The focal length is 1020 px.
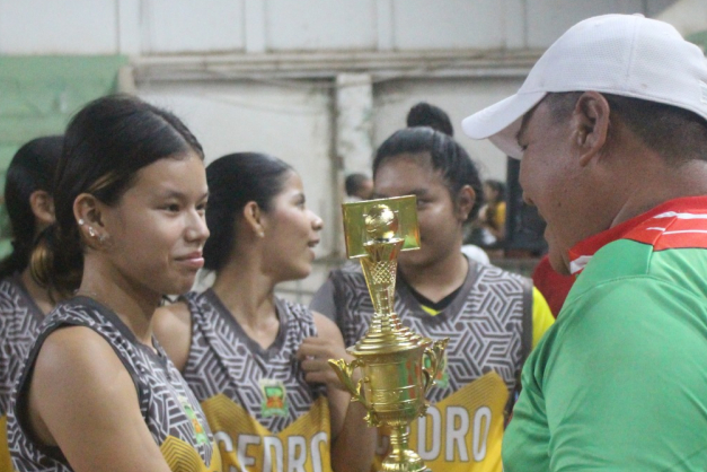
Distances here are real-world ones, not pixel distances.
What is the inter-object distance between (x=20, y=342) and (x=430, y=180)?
0.99 meters

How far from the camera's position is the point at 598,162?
3.84 ft

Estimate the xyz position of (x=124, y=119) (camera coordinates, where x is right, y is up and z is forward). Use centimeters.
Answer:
(-35, 18, 159)

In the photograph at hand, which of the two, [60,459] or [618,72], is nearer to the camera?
[618,72]

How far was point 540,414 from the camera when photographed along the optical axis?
111cm

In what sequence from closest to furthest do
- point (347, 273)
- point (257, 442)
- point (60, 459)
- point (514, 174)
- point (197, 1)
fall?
point (60, 459), point (257, 442), point (347, 273), point (514, 174), point (197, 1)

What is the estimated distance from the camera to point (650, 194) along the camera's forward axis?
1154 millimetres

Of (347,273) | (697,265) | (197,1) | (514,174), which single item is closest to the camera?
(697,265)

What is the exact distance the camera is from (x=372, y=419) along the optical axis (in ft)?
5.44

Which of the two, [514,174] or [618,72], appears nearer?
[618,72]

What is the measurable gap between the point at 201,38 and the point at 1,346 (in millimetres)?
11088

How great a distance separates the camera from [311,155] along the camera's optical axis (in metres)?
12.8

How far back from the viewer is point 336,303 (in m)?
2.42

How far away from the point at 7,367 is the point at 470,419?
38.5 inches

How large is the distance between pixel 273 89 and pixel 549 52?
38.8 ft

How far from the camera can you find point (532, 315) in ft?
7.79

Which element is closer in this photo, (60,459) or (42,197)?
(60,459)

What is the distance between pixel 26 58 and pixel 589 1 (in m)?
7.00

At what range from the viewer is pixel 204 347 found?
207 cm

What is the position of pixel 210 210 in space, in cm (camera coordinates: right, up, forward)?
(-31, 6, 227)

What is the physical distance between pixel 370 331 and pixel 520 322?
803 millimetres

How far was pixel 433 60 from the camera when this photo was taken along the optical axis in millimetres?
12725

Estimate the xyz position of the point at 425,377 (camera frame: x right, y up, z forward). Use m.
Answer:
(0.12, -0.23, 1.68)
